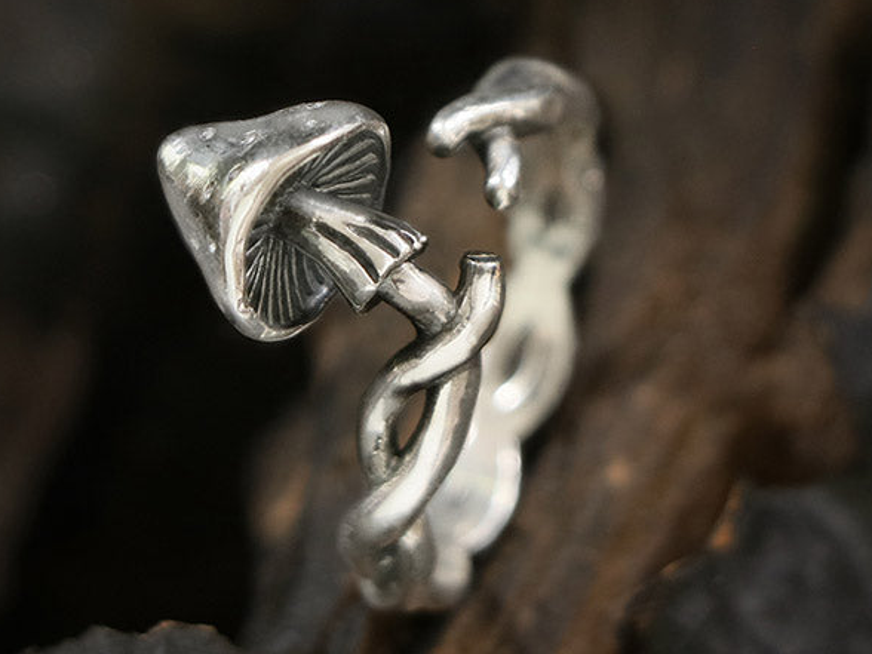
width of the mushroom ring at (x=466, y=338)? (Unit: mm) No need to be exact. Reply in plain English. The width across the mushroom ring at (x=466, y=338) works out to 21 mm.
